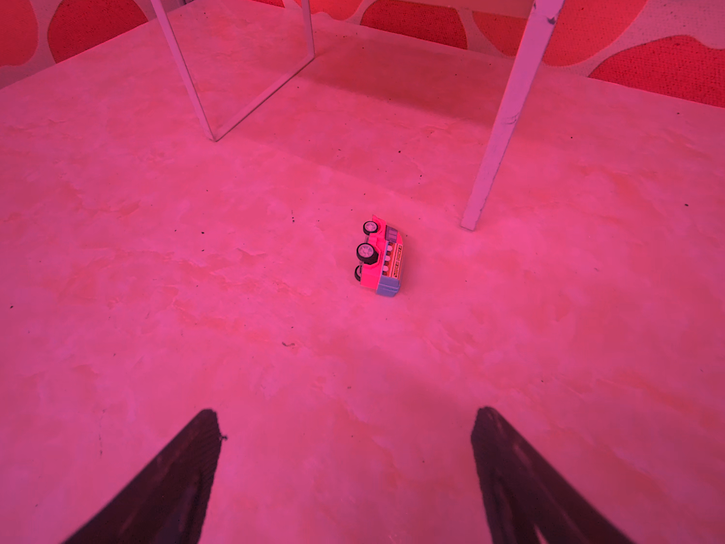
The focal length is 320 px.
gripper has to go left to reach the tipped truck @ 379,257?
No.
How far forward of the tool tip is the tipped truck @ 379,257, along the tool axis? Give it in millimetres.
141 mm.
